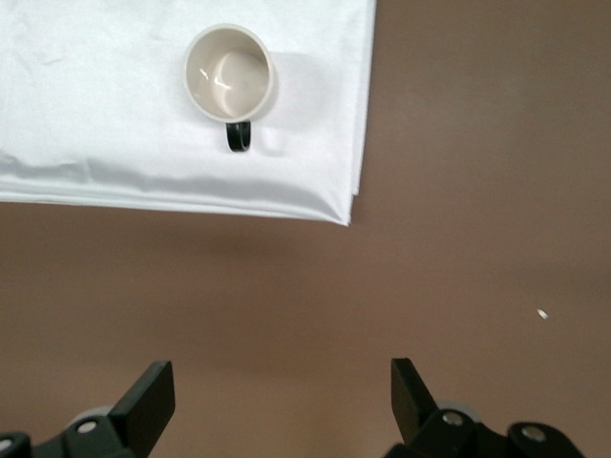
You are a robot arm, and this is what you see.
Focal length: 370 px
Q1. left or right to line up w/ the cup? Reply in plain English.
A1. Hmm, left.

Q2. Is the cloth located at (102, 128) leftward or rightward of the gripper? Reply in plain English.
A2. Left, judging by the image.

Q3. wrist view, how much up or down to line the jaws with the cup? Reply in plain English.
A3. Estimate: 23.2 cm up.

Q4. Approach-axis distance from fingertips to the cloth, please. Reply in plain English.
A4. Estimated 33.1 cm.

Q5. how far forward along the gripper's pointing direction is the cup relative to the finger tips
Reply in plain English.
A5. The cup is 32.1 cm ahead.

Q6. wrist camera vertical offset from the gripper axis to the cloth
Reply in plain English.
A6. Moving 15.5 cm up aligns it.

